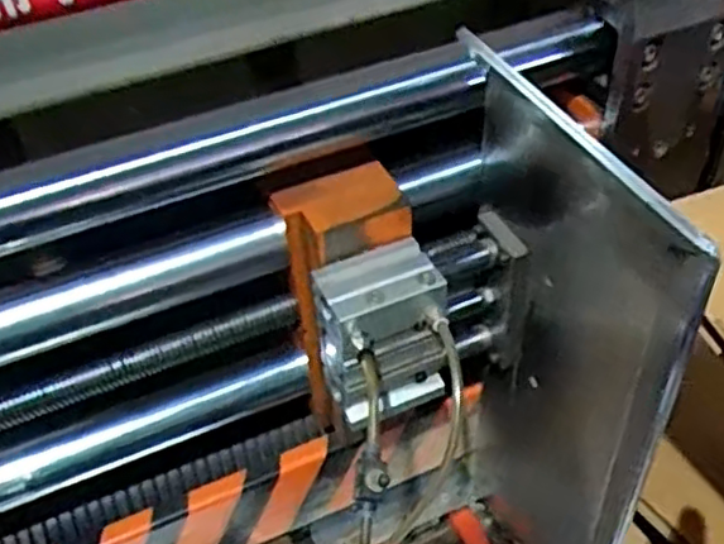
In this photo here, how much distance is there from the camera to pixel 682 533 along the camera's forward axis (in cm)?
59.8

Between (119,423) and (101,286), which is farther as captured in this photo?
(119,423)

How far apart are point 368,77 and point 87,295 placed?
11.11 inches

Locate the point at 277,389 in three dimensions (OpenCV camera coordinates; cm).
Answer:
(-8.3, 11.5, 80.2)

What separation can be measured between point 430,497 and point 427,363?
13.43 inches

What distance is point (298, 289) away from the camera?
2.342ft

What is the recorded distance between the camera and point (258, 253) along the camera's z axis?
0.693 metres

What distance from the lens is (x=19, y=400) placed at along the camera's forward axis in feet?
2.188

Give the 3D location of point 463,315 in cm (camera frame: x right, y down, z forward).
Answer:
(9.2, 4.0, 74.6)

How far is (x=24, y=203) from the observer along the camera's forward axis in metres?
0.552

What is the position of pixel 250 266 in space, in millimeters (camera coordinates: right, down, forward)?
(-95, -5, 699)

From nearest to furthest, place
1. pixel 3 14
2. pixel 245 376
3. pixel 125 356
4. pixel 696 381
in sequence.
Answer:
1. pixel 3 14
2. pixel 696 381
3. pixel 125 356
4. pixel 245 376

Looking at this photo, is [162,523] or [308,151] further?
[162,523]

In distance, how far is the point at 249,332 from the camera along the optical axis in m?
0.754

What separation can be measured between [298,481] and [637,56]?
53.6 centimetres

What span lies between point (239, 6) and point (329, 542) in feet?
2.037

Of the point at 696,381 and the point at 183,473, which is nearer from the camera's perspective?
the point at 696,381

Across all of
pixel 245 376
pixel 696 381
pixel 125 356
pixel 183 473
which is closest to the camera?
pixel 696 381

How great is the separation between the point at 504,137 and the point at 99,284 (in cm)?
34.4

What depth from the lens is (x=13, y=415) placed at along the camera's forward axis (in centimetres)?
68.1

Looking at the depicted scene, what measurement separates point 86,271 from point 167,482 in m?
0.332

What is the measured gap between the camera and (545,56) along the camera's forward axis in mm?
679

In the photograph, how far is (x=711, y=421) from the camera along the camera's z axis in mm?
631
